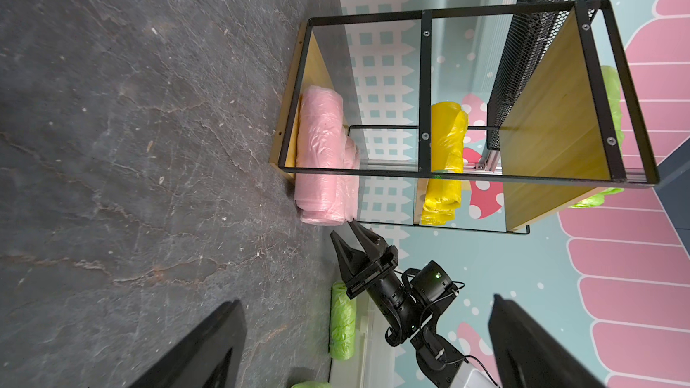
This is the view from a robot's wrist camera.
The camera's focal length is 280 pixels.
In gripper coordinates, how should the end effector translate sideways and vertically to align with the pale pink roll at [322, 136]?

Left by 49 mm, down by 38 mm

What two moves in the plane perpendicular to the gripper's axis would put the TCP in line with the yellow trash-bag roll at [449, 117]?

Right by 115 mm, down by 28 mm

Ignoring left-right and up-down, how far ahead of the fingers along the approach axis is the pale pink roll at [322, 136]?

About 255 mm

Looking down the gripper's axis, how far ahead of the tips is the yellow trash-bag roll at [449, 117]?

About 292 mm

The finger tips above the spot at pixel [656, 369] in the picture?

Yes

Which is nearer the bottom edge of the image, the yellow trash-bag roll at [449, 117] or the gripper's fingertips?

The gripper's fingertips

